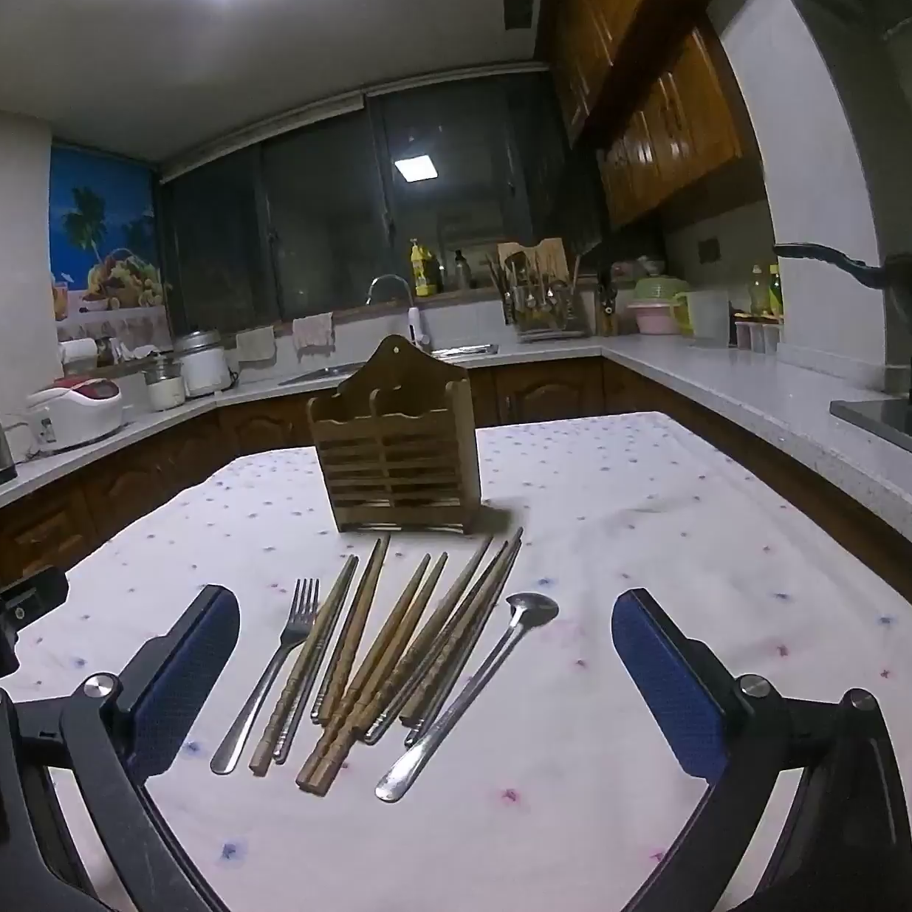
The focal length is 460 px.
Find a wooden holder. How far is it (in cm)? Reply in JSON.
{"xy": [394, 433], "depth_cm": 40.9}
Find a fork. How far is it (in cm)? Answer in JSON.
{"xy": [303, 606], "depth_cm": 33.4}
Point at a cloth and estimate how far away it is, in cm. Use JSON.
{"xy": [554, 797], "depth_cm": 15.2}
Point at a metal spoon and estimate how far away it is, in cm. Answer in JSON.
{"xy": [533, 610], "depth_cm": 28.8}
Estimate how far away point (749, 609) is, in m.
0.225
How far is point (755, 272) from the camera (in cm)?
97.5
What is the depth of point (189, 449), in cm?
148.9
